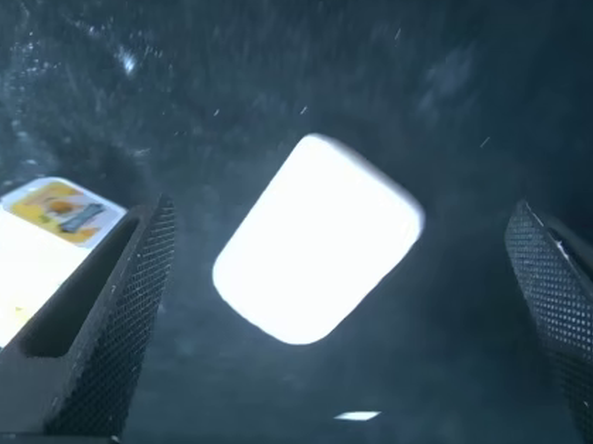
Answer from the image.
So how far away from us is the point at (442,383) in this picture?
23 centimetres
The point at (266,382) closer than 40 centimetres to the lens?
yes
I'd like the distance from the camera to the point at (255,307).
21 centimetres
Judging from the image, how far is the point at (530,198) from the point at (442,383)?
11 centimetres
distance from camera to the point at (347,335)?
23 centimetres
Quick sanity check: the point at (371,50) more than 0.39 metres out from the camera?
no
